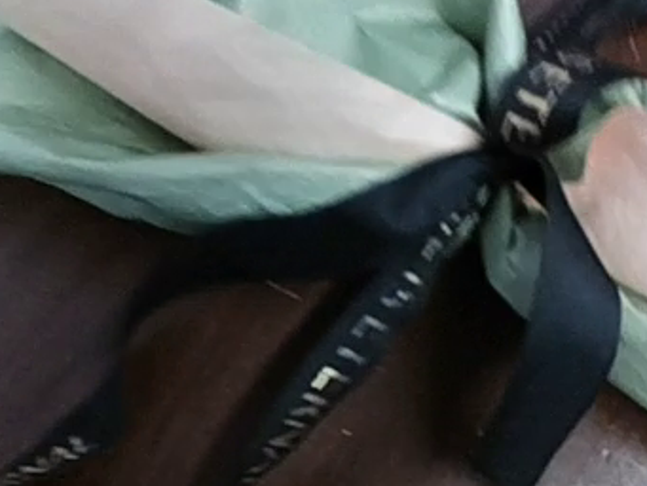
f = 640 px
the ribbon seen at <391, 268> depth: 17 centimeters
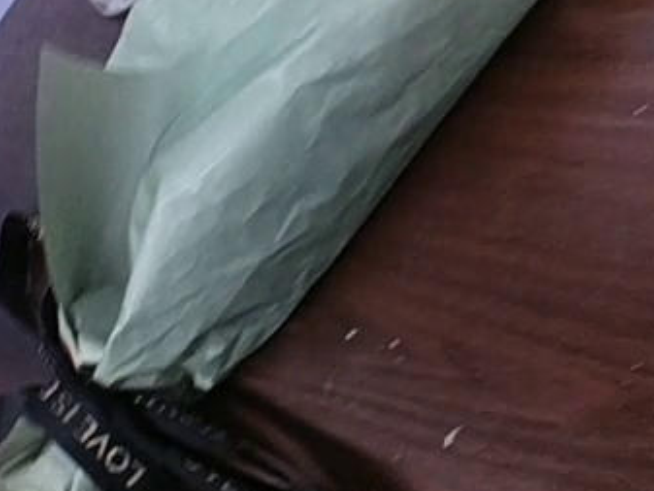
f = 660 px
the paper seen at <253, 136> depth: 23 centimeters
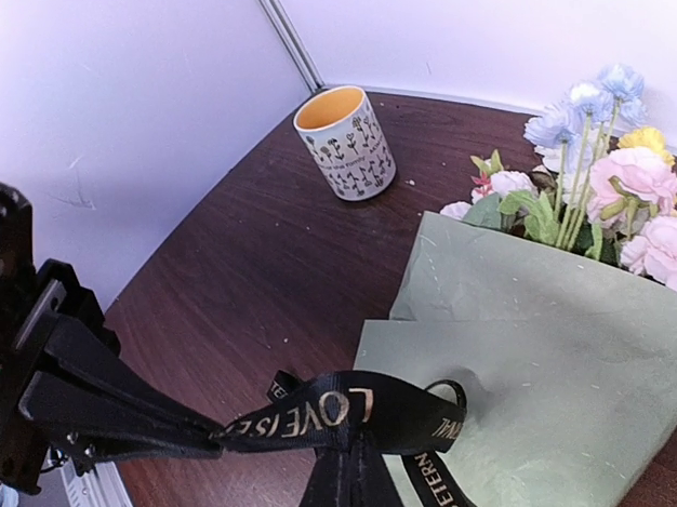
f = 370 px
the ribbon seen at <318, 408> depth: 9 centimeters
